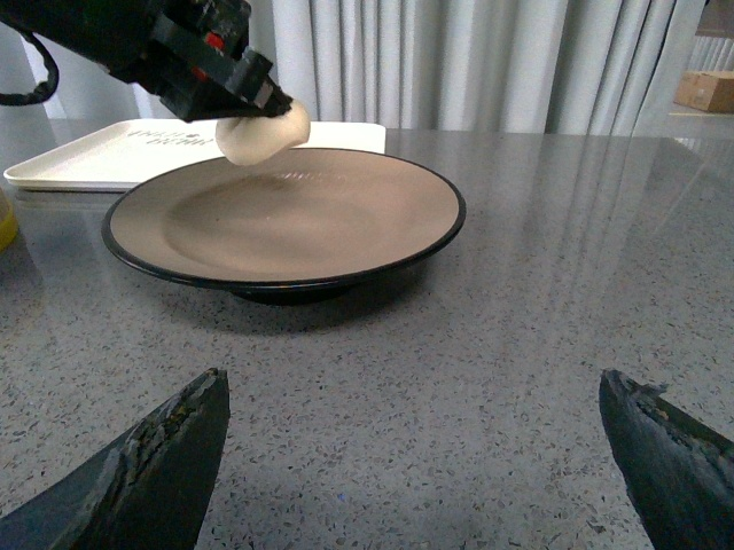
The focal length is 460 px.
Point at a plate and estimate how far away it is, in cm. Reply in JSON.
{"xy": [302, 226], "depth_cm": 33.6}
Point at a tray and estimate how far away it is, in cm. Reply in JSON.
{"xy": [118, 157], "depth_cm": 54.3}
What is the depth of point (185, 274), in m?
0.22
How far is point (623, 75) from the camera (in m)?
0.63
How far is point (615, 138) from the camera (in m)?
0.66
